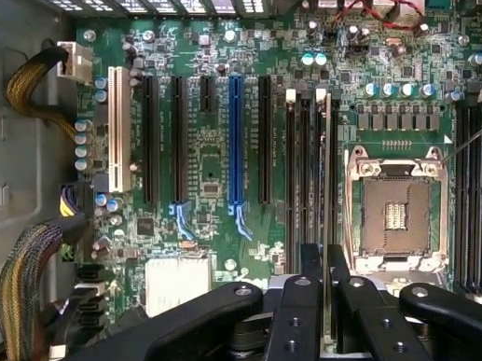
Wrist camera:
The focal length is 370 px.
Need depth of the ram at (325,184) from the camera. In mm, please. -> 256 mm
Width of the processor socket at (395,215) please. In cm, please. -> 7.8 cm
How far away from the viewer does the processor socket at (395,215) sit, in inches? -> 10.6 in
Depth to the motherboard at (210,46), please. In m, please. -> 0.265 m
